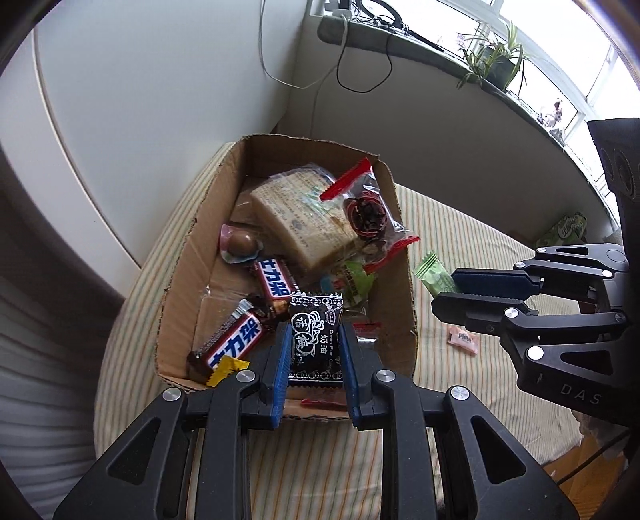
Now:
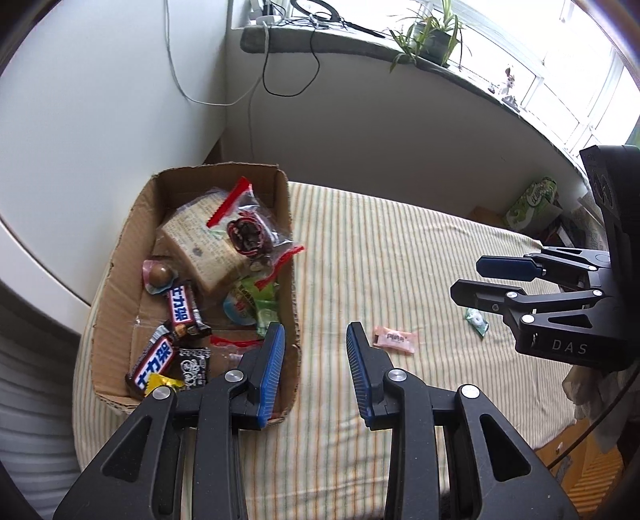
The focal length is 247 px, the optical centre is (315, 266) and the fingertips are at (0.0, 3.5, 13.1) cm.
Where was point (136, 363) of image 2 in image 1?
[210, 339]
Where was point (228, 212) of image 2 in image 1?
[345, 189]
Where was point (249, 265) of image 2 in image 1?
[362, 246]
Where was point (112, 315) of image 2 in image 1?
[188, 279]
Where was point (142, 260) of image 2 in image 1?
[221, 223]
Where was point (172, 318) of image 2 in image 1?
[265, 292]
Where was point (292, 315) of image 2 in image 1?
[409, 301]
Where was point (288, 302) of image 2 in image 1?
[402, 288]
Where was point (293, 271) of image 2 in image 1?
[407, 259]
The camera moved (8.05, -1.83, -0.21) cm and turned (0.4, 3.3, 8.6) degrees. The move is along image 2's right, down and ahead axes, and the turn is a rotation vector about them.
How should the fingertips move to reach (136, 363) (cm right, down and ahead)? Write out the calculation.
Same point in image 1: (210, 339)
Lens distortion: too large to triangulate
Depth ≈ 16.4 cm
Right of the camera ≈ -15.8 cm
Down from the camera ≈ 8.6 cm
Offset = (right, down, depth) − fingertips = (-15.8, 8.6, 16.4) − (0.0, 3.5, 13.1) = (-15.8, 5.1, 3.3) cm
Between the fingers? no
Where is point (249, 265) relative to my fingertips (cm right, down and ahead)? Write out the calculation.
Same point in image 1: (362, 246)
Lens distortion: small
Corrected for the turn = (362, 246) rotated by (-0.4, -3.3, -8.6) degrees = (344, 242)
Disparity in x = 344 − 249 = 95 px
Pixels from centre = 344 − 315 = 29 px
Depth = (focal length × move right − pixels from centre × move ahead) ÷ disparity = (247 × 8.05 − 29 × (-0.21)) ÷ 95 = (1988.35 − (-6.09)) ÷ 95 = 1994.44 ÷ 95 = 21.0 cm
Right of the camera ≈ -5.8 cm
Down from the camera ≈ -0.1 cm
Offset = (right, down, depth) − fingertips = (-5.8, -0.1, 21.0) − (0.0, 3.5, 13.1) = (-5.8, -3.6, 7.9) cm
Between the fingers? no
